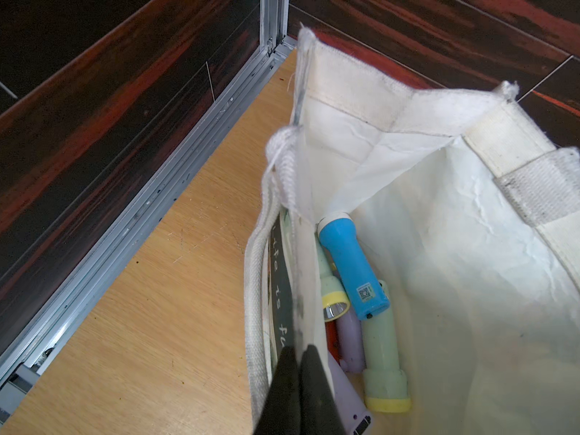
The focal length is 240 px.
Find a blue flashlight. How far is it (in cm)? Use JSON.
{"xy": [369, 299], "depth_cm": 23.7}
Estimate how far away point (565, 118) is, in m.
0.396
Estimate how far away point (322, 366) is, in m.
0.079
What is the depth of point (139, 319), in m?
0.301
